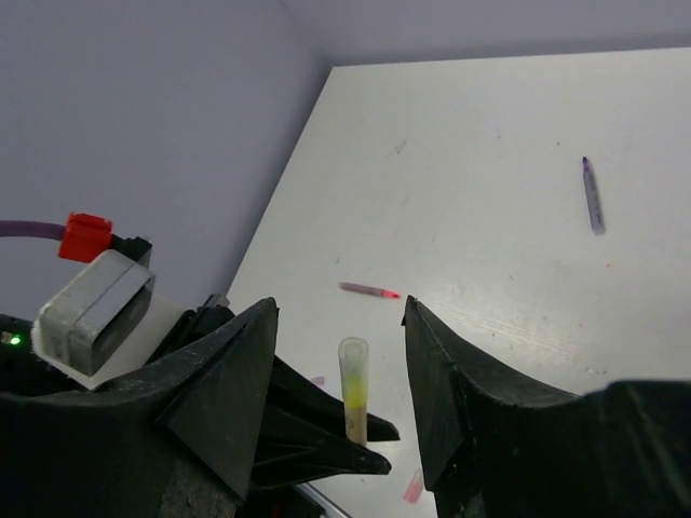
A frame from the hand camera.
The lateral move that lines the hand up with the capped pen is 0.5 centimeters to the right.
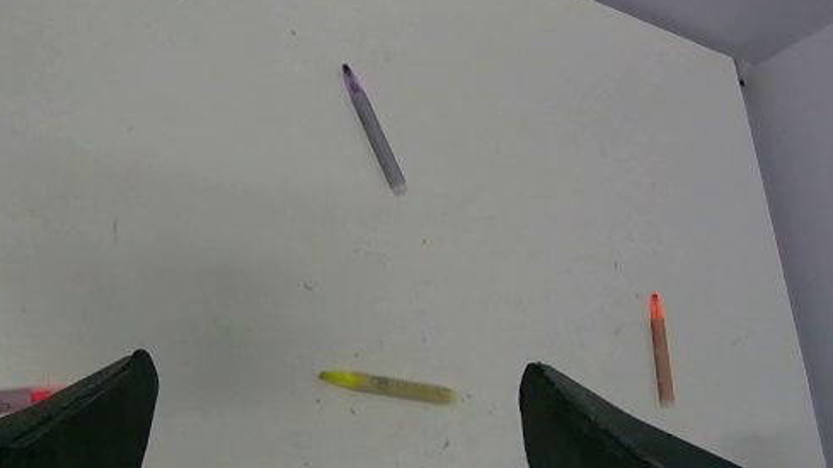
The lateral move that lines the hand up with the pens is 2.0 centimeters to the right.
